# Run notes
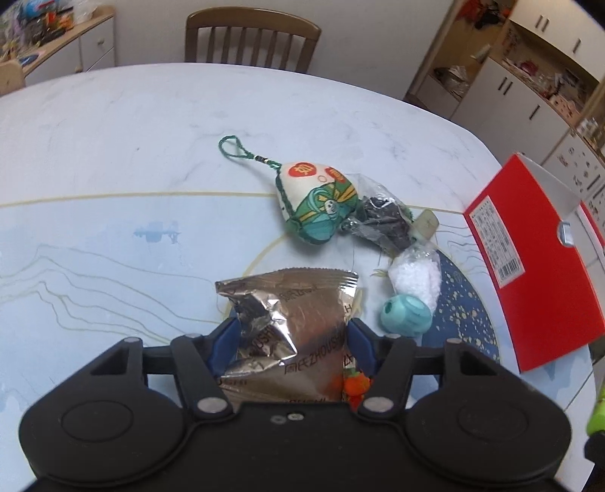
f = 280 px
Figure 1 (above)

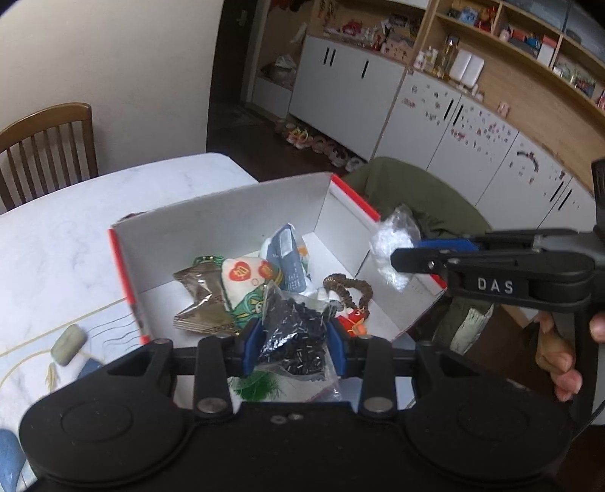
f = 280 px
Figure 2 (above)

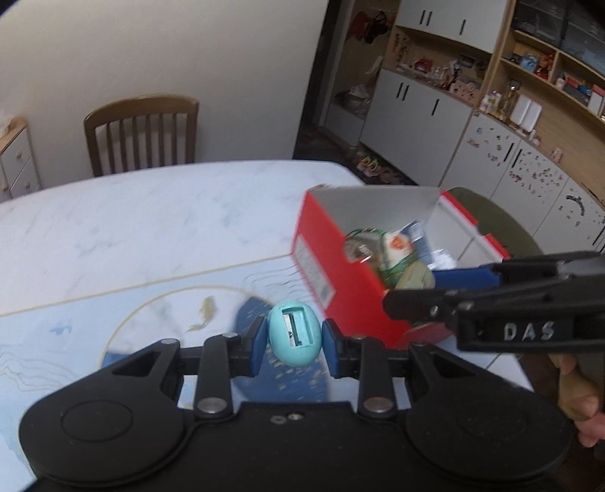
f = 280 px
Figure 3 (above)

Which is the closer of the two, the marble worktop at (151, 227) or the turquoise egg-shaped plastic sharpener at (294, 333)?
turquoise egg-shaped plastic sharpener
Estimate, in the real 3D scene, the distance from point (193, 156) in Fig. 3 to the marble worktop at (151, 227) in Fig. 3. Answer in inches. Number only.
29.9
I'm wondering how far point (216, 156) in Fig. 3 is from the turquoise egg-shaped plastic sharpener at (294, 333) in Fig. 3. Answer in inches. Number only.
49.5
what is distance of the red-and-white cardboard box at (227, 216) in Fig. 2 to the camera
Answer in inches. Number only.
12.0
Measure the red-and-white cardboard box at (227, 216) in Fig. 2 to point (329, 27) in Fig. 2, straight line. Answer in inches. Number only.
98.1
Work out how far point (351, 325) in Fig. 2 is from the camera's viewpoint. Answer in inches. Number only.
11.5
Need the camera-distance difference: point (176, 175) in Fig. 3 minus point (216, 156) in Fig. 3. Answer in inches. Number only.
-28.7
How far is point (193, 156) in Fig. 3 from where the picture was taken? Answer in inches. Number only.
40.4
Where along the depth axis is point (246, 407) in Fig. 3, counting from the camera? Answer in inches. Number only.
2.3
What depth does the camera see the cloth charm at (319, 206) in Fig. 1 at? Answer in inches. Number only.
7.4
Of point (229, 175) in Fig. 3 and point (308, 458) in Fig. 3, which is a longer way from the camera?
point (229, 175) in Fig. 3
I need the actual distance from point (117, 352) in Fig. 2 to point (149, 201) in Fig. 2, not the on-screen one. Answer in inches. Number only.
10.0
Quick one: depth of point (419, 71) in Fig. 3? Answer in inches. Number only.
74.7
